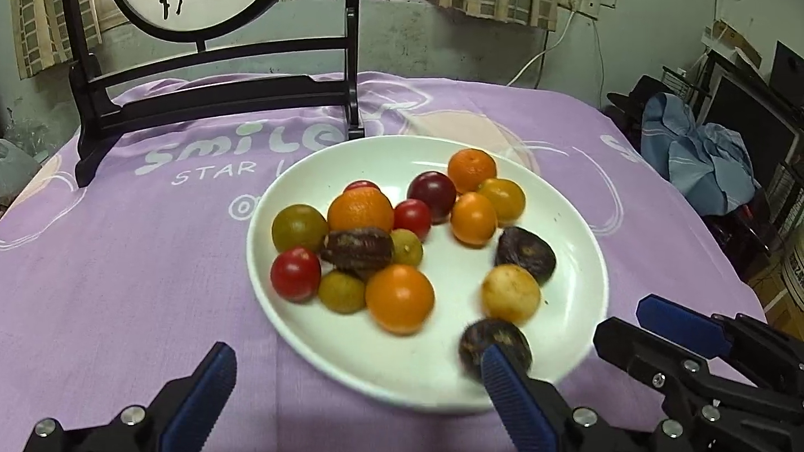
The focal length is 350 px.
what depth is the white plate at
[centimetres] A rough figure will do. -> 23
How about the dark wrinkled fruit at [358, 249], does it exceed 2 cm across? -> yes
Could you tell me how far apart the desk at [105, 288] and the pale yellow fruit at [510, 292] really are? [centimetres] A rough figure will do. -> 28
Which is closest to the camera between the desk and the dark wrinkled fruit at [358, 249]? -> dark wrinkled fruit
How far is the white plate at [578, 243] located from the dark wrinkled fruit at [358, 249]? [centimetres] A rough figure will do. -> 18
